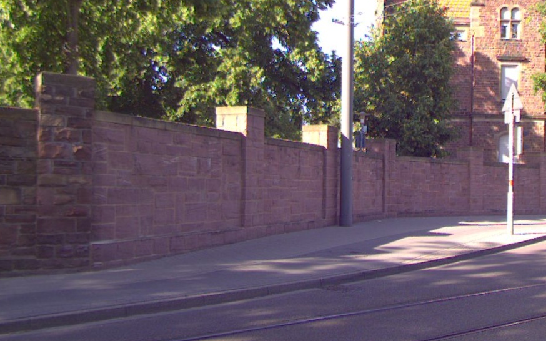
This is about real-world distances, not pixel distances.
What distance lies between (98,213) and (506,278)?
20.9 feet

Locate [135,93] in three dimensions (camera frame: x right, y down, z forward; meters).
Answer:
(-7.84, -4.28, 37.18)

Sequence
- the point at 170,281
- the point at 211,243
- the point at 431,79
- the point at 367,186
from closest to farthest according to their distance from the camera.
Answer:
1. the point at 170,281
2. the point at 211,243
3. the point at 367,186
4. the point at 431,79

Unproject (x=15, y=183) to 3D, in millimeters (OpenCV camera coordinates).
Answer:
(-3552, 186, 9148)

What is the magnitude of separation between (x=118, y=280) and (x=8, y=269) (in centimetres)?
173

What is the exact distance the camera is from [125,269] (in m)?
9.28

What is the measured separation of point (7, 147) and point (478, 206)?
1897cm

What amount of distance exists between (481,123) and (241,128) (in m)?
32.8

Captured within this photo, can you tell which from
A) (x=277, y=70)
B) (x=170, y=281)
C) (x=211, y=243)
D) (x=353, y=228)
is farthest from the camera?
(x=277, y=70)

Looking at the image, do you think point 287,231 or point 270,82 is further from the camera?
point 270,82

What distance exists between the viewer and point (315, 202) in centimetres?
1640

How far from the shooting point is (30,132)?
366 inches

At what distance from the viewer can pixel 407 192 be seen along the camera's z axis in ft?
71.5

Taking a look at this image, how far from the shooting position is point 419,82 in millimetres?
25630

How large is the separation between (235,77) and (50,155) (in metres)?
23.8

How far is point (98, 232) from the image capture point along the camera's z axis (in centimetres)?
969

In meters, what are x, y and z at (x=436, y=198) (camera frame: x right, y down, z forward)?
(6.20, 1.01, 22.65)

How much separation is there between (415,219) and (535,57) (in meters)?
28.3

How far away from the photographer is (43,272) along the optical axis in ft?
29.9

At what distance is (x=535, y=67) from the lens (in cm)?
3806

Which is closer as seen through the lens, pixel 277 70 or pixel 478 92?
pixel 277 70

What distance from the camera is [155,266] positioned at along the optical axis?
9.36 m

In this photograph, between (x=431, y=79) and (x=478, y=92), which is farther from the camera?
(x=478, y=92)
